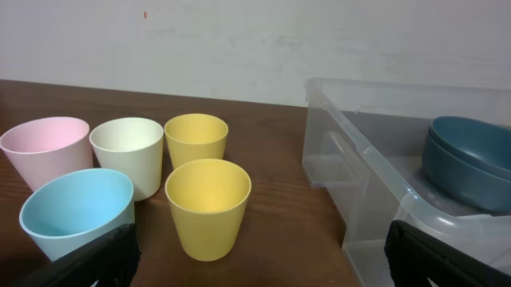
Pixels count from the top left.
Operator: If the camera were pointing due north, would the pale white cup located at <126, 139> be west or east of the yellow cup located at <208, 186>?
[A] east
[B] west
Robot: B
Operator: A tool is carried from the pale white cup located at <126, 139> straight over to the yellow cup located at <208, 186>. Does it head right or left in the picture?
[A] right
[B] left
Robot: A
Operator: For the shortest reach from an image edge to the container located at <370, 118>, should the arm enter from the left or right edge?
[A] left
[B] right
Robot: B
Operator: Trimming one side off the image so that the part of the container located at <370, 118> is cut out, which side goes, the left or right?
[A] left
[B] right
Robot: B
